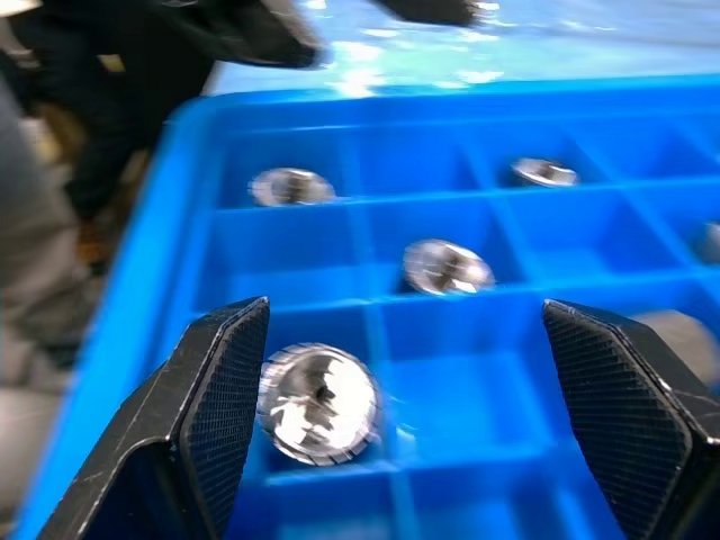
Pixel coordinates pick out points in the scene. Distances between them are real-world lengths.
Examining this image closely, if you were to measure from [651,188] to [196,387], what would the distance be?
182 mm

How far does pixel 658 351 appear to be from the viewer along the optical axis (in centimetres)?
7.3

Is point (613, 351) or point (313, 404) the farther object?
point (313, 404)

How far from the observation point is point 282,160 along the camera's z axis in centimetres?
19.0

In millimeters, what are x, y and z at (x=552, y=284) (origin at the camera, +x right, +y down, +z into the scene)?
(64, 4, 143)

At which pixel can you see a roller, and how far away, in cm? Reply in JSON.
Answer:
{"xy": [317, 401], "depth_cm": 13.2}

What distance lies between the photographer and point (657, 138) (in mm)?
206

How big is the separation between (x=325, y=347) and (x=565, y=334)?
7.2 centimetres

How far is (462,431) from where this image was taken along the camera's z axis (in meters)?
0.142

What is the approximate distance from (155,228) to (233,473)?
9.0cm

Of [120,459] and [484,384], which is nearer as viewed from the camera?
[120,459]

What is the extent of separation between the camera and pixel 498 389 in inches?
6.02

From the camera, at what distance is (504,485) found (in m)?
0.121

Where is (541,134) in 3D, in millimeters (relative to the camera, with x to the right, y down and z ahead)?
(84, -63, 199)

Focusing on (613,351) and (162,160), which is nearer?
(613,351)

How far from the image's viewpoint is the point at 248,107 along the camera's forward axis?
17.9 cm

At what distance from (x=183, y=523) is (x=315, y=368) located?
0.243 feet

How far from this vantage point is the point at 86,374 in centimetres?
10.6
